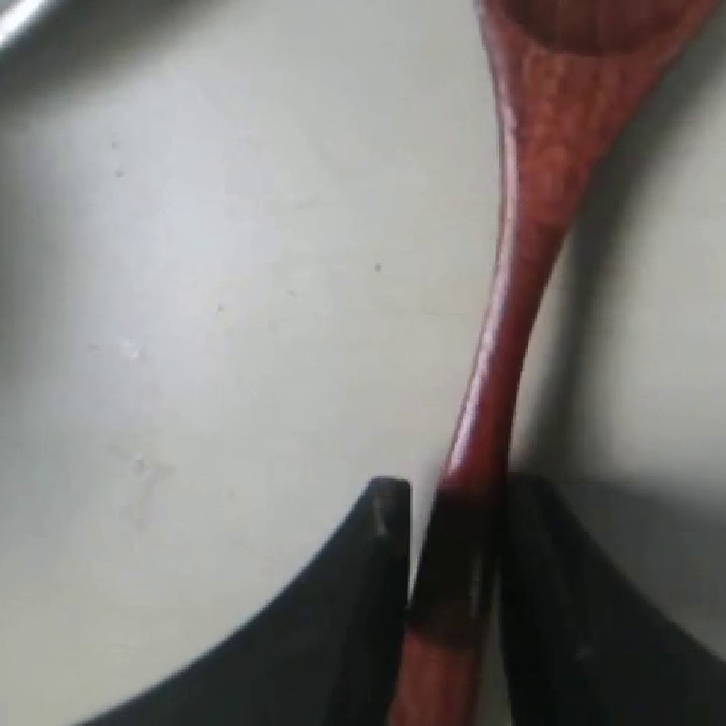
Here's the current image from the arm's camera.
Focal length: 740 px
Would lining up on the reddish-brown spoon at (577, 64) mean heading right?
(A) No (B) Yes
(B) Yes
